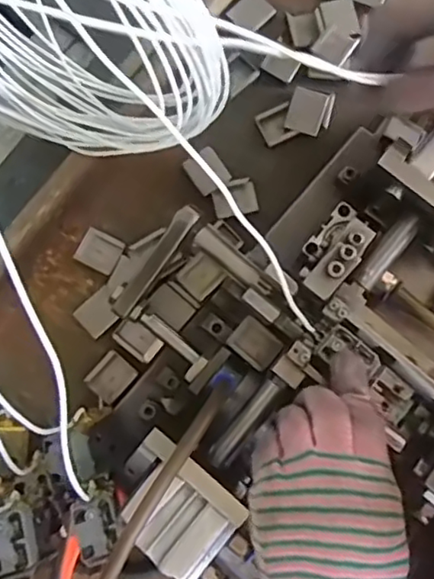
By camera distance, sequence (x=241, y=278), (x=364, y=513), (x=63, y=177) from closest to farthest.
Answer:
1. (x=364, y=513)
2. (x=241, y=278)
3. (x=63, y=177)

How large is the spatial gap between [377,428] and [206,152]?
0.766ft

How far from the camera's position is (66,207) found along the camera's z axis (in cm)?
45.9

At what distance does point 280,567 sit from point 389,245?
195mm

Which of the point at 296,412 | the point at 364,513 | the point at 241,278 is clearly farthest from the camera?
the point at 241,278

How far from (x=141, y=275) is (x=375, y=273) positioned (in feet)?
0.492

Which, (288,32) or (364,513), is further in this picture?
(288,32)

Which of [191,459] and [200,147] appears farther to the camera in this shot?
[200,147]

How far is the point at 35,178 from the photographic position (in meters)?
0.488

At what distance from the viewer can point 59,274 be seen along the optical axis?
0.456 meters

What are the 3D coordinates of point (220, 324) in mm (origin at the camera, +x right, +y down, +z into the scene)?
(2, 24, 428)

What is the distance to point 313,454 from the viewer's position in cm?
32.1

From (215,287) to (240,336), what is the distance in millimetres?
38

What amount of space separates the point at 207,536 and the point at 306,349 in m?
0.118

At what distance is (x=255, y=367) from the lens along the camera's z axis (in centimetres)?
41.2

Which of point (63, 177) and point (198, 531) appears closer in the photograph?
point (198, 531)

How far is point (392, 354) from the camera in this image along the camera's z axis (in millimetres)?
367

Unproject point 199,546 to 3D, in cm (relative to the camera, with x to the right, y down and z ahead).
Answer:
(-1.0, 14.2, 35.0)

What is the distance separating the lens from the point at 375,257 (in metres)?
0.380

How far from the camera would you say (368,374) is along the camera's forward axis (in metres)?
0.358

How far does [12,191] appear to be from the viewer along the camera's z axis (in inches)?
18.79

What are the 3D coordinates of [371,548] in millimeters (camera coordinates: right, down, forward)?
(74, 124, 301)

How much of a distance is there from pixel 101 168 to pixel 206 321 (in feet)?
0.458
